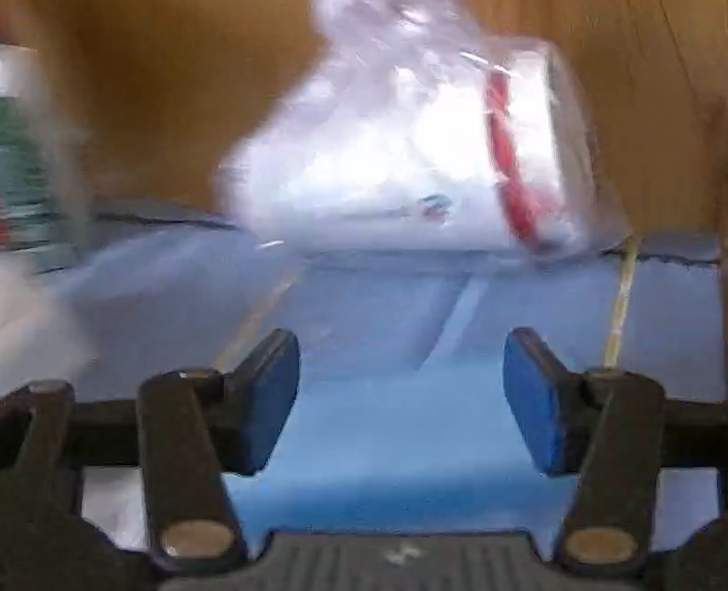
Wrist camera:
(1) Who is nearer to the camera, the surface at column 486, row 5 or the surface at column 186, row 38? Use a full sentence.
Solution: From the camera's viewpoint, the closer of the surface at column 486, row 5 and the surface at column 186, row 38 is the surface at column 486, row 5.
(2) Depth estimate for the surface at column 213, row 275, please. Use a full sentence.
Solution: Measured from the camera, the surface at column 213, row 275 is 33.6 centimeters away.
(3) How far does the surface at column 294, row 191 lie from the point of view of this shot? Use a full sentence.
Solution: The camera depth at the surface at column 294, row 191 is 27.7 centimeters.
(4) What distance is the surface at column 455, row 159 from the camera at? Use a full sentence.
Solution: The surface at column 455, row 159 sits 24.3 centimeters from the camera.
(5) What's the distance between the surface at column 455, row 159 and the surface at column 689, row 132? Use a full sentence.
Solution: The surface at column 455, row 159 and the surface at column 689, row 132 are 12.8 centimeters apart.
